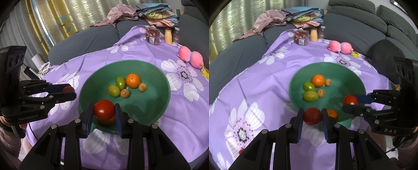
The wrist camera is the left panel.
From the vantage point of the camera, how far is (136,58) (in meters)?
0.324

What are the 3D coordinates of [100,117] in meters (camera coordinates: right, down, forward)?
(-0.006, 0.043, 0.103)

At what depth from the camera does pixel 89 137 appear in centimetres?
14.7

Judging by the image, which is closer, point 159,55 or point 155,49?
point 159,55

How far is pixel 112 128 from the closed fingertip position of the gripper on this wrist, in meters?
0.075

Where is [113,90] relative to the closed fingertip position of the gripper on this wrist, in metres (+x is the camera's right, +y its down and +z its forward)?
(0.022, -0.021, 0.097)

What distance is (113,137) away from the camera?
144mm

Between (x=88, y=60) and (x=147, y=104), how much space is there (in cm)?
42.6

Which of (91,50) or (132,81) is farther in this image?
(91,50)

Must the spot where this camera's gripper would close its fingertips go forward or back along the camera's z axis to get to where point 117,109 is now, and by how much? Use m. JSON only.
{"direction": "back", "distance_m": 0.027}

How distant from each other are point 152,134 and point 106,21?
810mm

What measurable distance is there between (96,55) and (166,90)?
0.478 metres

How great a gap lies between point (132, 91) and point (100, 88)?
100mm

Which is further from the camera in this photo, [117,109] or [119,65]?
[119,65]

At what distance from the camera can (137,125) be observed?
68mm

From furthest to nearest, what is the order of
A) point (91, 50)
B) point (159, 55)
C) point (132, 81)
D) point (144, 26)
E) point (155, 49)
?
point (91, 50) > point (144, 26) > point (155, 49) > point (159, 55) > point (132, 81)

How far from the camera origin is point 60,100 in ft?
0.377

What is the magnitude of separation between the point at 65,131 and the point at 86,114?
1.34 inches

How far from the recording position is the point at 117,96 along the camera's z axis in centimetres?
22.8

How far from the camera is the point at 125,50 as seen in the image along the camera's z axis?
424 millimetres

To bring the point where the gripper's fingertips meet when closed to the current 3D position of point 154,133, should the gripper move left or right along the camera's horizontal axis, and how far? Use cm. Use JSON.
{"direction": "right", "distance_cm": 4.4}

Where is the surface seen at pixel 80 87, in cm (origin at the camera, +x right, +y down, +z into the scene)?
(-9.4, 0.6, 30.1)

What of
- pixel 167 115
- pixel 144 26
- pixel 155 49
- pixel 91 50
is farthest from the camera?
pixel 91 50

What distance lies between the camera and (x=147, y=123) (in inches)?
3.65

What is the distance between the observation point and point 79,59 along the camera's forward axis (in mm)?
565

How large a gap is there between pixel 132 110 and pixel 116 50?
394mm

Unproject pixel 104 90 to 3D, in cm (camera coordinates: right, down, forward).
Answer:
(0.0, 1.6, 25.7)
